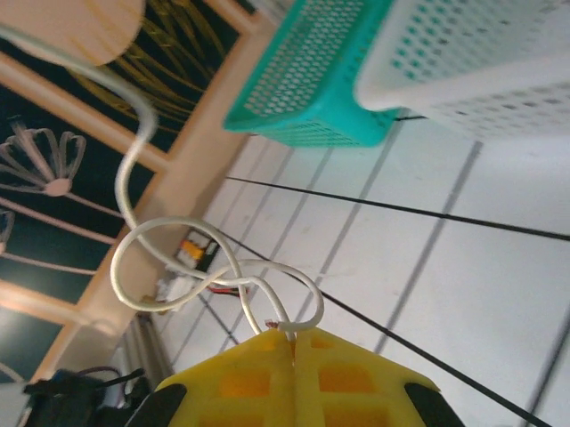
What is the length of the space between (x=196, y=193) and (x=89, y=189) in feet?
0.673

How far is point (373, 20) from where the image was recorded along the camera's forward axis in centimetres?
30.0

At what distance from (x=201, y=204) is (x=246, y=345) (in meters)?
0.717

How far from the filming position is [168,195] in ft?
2.421

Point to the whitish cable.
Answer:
(239, 279)

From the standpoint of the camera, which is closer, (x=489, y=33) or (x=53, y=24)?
(x=489, y=33)

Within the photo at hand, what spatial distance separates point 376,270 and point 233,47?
63.9cm

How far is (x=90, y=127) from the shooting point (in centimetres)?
65.3

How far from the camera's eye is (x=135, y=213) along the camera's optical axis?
0.712m

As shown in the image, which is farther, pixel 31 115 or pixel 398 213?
pixel 31 115

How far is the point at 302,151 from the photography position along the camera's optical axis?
0.509 m

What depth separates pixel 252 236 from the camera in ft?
1.655

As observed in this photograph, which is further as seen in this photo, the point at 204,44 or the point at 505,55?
the point at 204,44

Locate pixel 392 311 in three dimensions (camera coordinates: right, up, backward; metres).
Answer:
(0.082, -0.073, -0.269)

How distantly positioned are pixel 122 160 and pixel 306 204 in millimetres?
439

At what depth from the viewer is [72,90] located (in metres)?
0.630

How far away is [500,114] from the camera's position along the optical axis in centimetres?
21.2

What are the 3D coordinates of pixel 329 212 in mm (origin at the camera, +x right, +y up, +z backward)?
(49, 6, -391)
